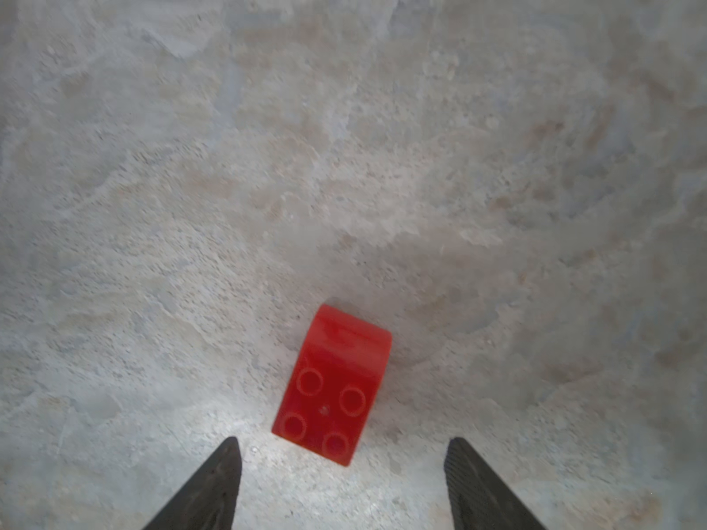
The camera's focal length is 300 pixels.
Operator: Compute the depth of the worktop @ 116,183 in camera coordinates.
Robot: That's 13.3 cm.
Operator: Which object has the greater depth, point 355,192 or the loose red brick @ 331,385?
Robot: I'd go with point 355,192.
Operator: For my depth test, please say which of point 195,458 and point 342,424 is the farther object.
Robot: Point 195,458.
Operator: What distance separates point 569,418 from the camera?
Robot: Approximately 12.4 cm.
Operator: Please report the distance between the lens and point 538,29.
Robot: Roughly 13.3 cm from the viewpoint.
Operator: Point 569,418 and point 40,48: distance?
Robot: Roughly 27.9 cm.
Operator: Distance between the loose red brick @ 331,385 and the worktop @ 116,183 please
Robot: It's about 12.7 cm.
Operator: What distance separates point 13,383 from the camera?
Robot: Estimated at 12.9 cm.
